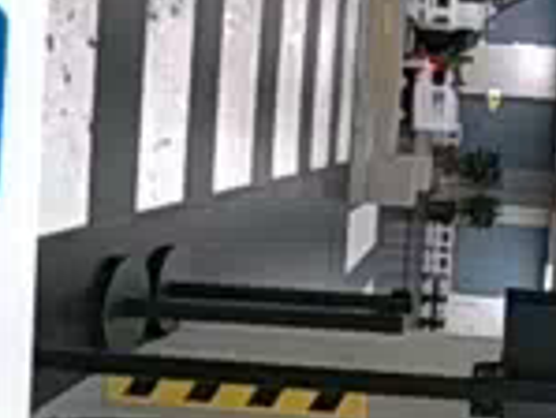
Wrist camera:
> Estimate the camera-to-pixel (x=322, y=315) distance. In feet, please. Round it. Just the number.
8
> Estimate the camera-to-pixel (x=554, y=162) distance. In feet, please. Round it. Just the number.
42
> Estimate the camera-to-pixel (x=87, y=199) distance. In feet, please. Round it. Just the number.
8
